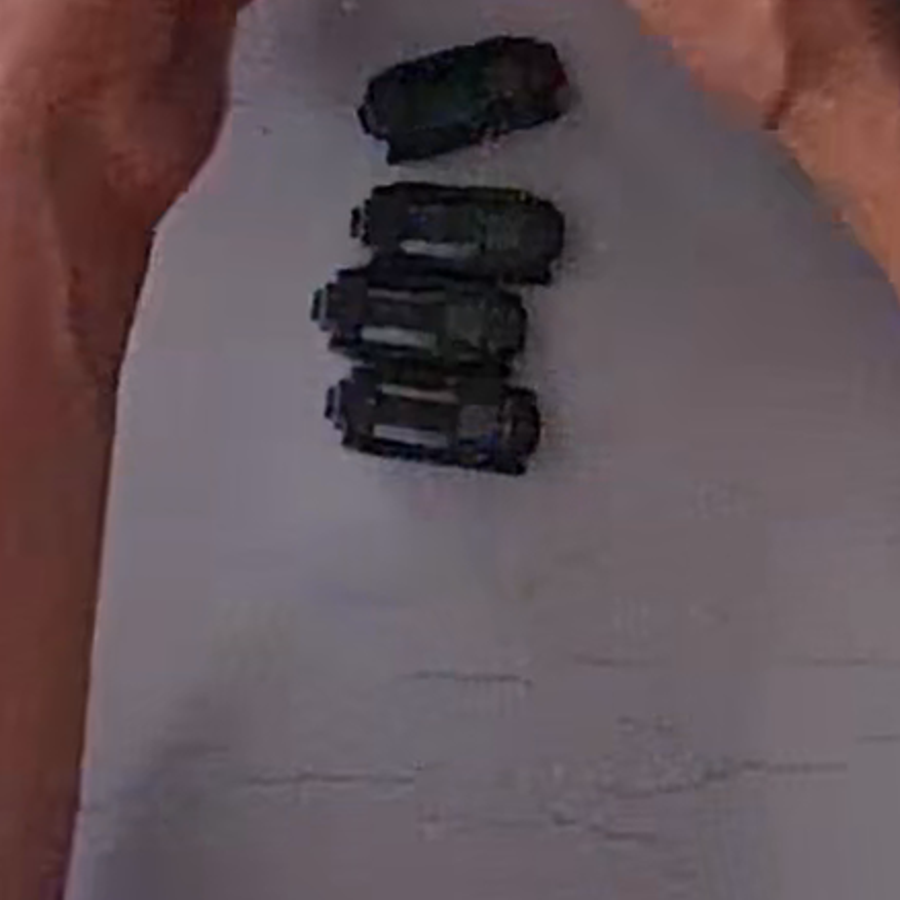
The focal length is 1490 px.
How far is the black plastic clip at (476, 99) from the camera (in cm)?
37.2
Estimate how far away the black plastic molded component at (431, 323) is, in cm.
36.5
